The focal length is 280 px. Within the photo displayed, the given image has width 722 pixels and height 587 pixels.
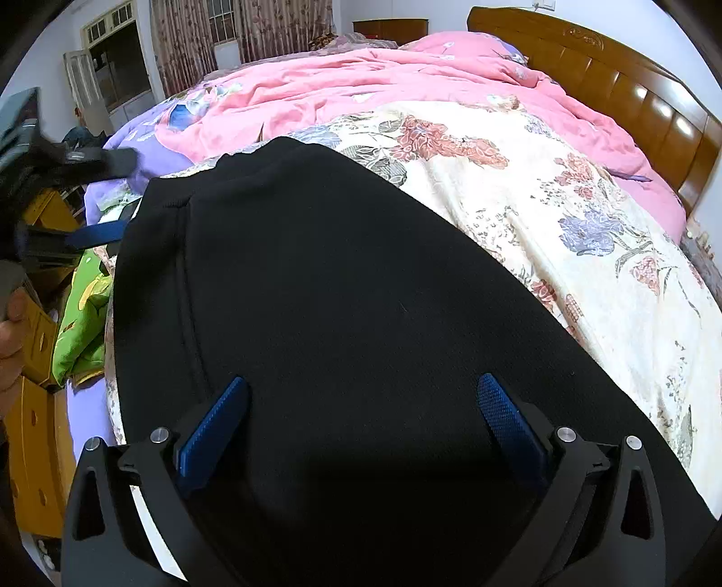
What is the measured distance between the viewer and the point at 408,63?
0.711 m

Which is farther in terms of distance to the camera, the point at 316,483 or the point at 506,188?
the point at 506,188

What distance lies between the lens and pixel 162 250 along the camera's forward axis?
13.6cm

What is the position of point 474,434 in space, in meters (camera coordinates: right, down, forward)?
(0.043, 0.052, 0.093)

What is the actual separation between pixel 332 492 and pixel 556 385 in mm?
102

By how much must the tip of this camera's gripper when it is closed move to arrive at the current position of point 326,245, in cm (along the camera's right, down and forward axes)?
(-1.9, -6.4, 1.0)

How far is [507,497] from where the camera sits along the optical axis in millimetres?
74

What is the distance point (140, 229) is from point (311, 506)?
18.1 centimetres

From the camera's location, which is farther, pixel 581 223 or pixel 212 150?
pixel 212 150

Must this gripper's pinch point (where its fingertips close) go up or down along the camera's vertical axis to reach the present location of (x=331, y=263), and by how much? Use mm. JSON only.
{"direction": "up", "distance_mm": 54}

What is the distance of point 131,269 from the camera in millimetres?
122

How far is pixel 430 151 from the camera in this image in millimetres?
236

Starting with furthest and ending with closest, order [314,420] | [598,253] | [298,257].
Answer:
[598,253], [298,257], [314,420]

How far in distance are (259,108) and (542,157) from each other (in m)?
0.500

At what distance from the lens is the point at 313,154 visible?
0.173 m

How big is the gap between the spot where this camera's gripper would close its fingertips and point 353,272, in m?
0.050

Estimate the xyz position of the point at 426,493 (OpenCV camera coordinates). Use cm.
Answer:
(2.3, 6.9, 8.0)

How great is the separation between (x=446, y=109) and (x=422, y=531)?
40.9cm

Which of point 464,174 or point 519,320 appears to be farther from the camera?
point 464,174

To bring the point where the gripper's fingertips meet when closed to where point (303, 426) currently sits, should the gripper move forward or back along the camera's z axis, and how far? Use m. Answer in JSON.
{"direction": "back", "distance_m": 0.031}

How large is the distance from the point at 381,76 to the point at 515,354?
0.797 metres

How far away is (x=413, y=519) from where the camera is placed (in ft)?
0.243

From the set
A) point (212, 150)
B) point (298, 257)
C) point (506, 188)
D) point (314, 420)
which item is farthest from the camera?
point (212, 150)

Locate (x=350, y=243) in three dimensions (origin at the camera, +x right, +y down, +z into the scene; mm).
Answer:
(-6, -29, 139)

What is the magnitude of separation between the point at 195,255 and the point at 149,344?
5.7 cm

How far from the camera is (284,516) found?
0.075m

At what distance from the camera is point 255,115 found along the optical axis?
0.401 metres
